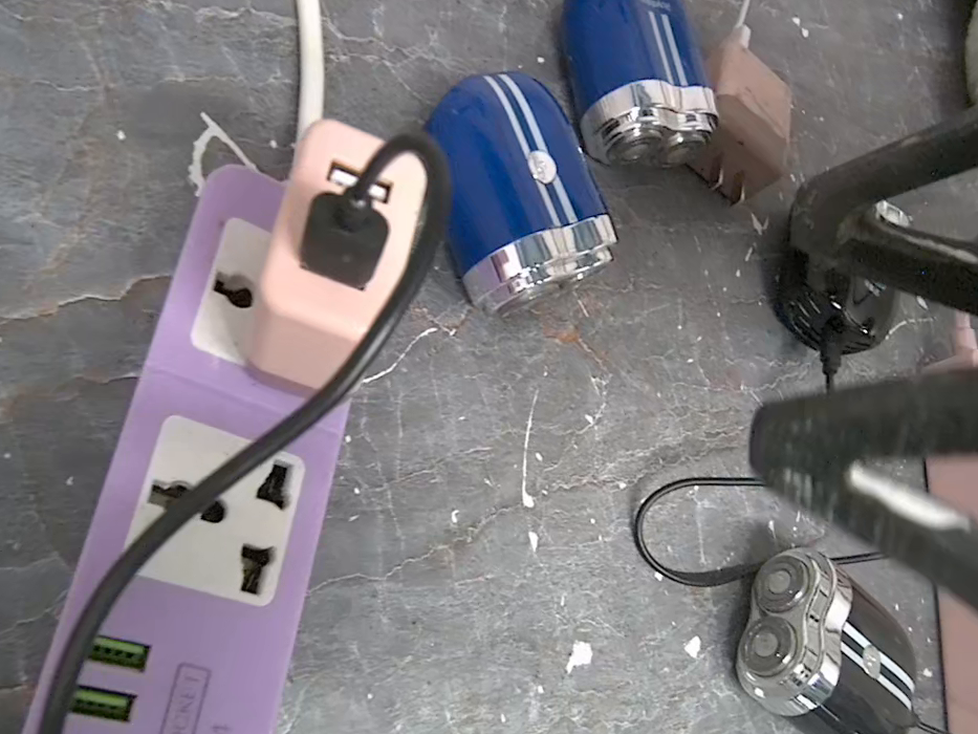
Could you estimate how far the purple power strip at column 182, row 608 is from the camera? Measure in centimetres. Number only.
15.1
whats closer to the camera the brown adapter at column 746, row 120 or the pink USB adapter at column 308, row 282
pink USB adapter
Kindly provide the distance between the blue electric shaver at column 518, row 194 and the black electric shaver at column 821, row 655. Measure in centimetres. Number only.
17.5
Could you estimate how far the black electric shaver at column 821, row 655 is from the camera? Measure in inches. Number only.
9.3
